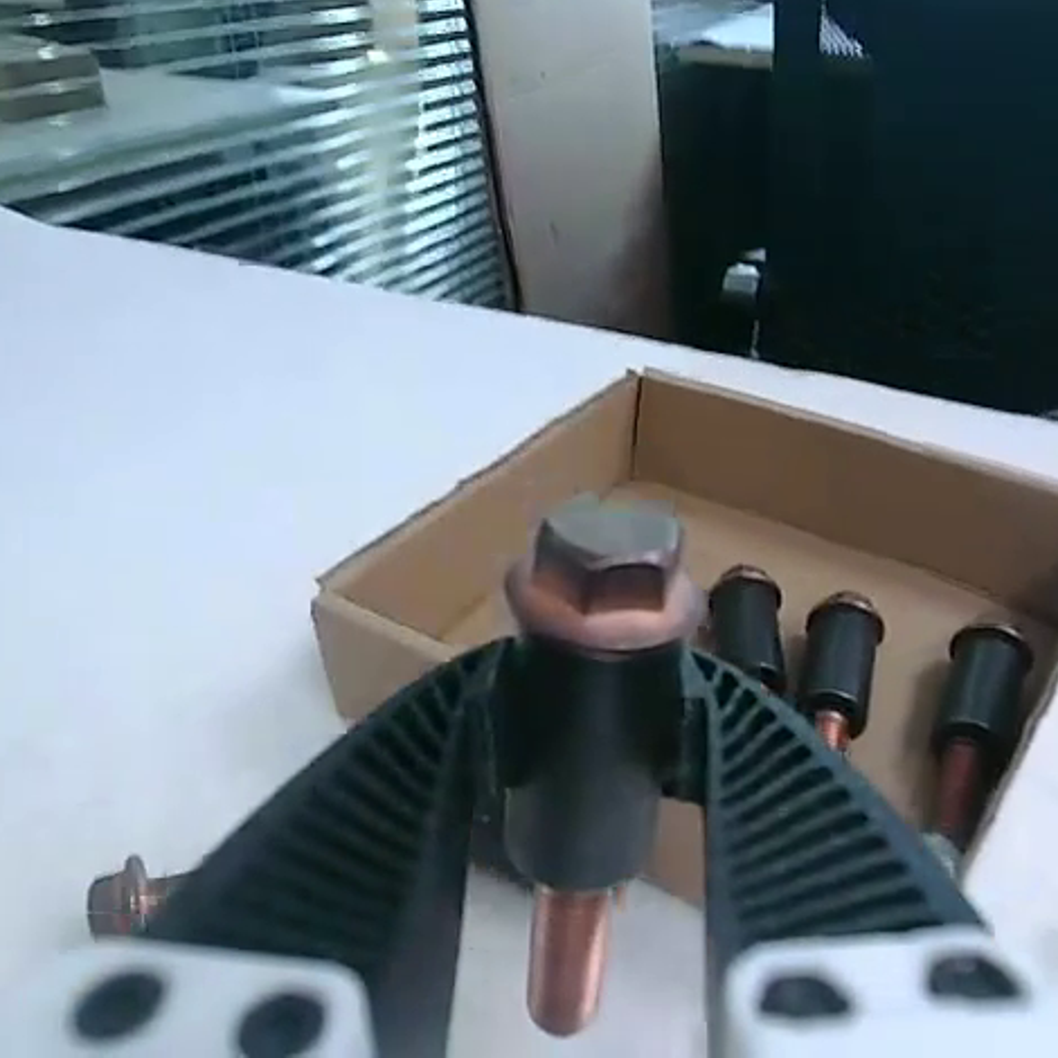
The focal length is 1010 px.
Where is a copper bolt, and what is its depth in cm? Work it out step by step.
Pixel: (566, 935)
Opposite edges: (529, 958), (605, 965)
Size in pixels = √((605 − 529)² + (965 − 958)²) = 76 px
Real size ≈ 1.0 cm
Distance from the camera = focal length × real size ÷ size in pixels = 1010 × 1.0 ÷ 76 = 13.3 cm
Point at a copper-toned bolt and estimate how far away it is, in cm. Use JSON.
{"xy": [127, 899], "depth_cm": 19.9}
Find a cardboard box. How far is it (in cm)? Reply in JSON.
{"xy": [951, 539], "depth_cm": 32.2}
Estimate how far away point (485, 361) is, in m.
0.512
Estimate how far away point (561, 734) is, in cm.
11.6
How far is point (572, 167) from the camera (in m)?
1.623
